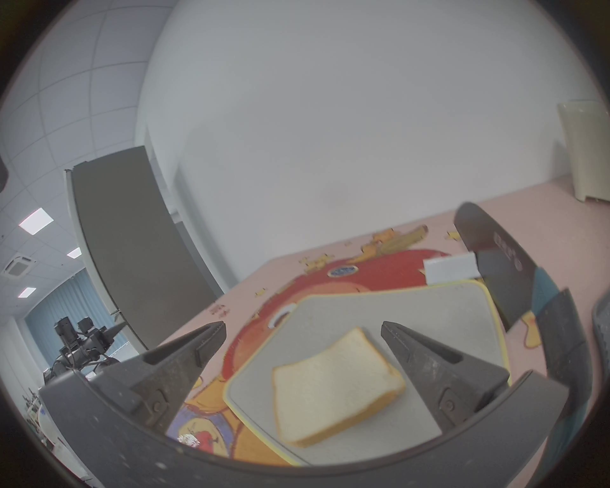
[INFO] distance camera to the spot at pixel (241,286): 53.6cm.
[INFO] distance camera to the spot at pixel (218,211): 79.8cm.
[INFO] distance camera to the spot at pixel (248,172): 56.8cm.
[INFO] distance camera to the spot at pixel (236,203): 68.6cm.
